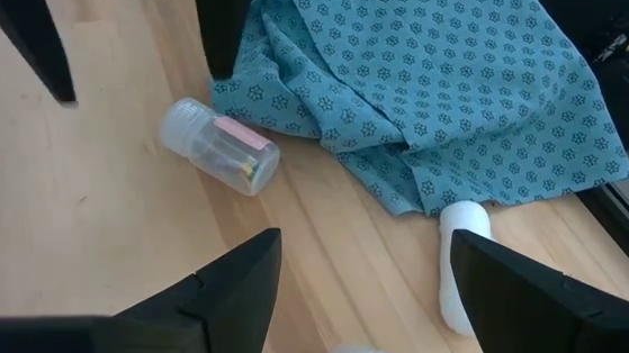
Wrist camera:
1. Gripper's trailing side when heading for the white roll, camera view: right or left?
left
2. Someone directly behind the camera, looking where it looks, wants to face the white roll. Should they turn left or right?
right
3. After mirroring the image left-to-right, is the cloth at pixel (420, 70) on the right or left side?
left
